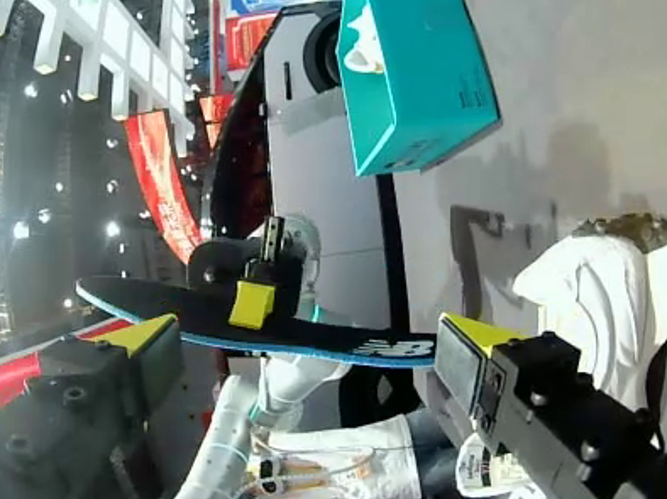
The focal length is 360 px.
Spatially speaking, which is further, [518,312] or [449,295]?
[449,295]

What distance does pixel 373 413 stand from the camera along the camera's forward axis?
2766 mm

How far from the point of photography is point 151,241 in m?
6.393

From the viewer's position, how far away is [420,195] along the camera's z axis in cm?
77.9

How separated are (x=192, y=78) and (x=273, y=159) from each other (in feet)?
17.284

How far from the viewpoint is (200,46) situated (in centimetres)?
628.6

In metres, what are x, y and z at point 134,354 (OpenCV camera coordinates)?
(-0.049, 0.028, 0.078)

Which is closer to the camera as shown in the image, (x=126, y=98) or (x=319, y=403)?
(x=319, y=403)

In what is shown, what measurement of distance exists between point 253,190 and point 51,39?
16.075 ft

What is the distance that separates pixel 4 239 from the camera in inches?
145.84

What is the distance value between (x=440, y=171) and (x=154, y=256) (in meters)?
6.877

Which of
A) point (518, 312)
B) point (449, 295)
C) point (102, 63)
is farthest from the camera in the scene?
point (102, 63)

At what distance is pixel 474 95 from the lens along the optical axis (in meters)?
0.385

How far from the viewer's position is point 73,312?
4.904 meters

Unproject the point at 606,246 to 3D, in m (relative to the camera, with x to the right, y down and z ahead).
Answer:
(0.175, 0.006, 0.182)

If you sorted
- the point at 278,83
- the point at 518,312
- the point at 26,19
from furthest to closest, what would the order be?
1. the point at 26,19
2. the point at 278,83
3. the point at 518,312

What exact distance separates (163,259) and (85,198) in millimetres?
1963

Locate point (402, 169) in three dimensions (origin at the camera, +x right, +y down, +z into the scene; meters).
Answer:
(0.140, -0.159, 0.709)

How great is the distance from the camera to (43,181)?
431.1 cm

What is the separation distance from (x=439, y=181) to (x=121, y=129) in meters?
7.023

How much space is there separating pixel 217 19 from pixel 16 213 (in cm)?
557.8

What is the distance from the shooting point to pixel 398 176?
949 mm

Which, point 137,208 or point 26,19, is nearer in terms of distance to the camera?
point 26,19
